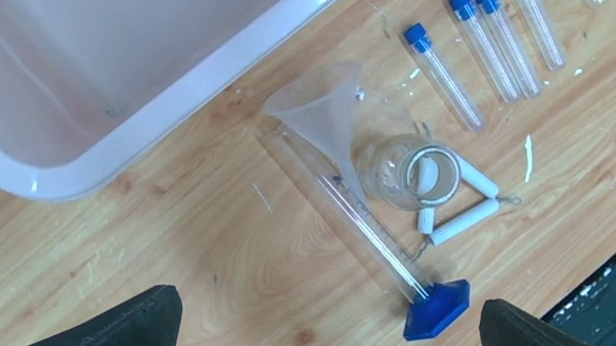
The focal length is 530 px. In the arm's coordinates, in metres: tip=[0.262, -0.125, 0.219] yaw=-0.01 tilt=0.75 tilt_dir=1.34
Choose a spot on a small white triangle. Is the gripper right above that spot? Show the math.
Small white triangle: at (465, 222)
Going straight down, the gripper lands at: (269, 219)
Offset right in the picture ≈ 0.139 m
Offset up in the picture ≈ -0.003 m
Picture right, in the arm's axes = (cos(yaw), sin(yaw)) = (cos(-0.01), sin(-0.01)) = (1.000, -0.010)
Picture up, in the arm's axes = (-sin(yaw), cos(yaw)) = (0.010, 1.000)
Move = offset right * picture right + offset up * picture up = 0.139 * (1.000, -0.010) + (-0.003) * (0.010, 1.000) = (0.139, -0.004) m
New position = tip + move = (0.262, -0.125) + (0.139, -0.004) = (0.401, -0.129) m
Length of the move = sqrt(0.139^2 + (-0.004)^2) = 0.139 m
Lined up (within 0.02 m)? 0.139 >= 0.02, so no
